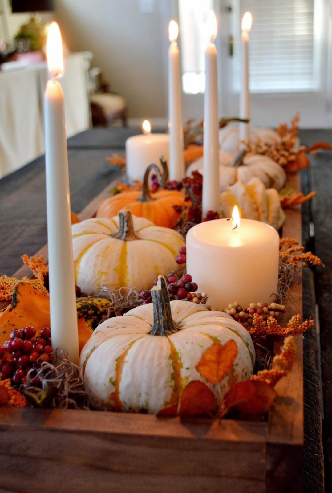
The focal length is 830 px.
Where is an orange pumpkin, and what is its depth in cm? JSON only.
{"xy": [146, 201], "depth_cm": 91.6}
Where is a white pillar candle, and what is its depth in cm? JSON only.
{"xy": [59, 209], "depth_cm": 55.2}
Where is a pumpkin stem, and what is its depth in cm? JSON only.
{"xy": [162, 310], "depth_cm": 58.0}
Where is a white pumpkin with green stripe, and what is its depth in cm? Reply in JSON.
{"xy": [158, 354], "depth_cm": 55.7}
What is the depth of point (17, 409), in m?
0.545
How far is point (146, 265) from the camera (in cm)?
74.2
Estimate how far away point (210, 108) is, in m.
0.835
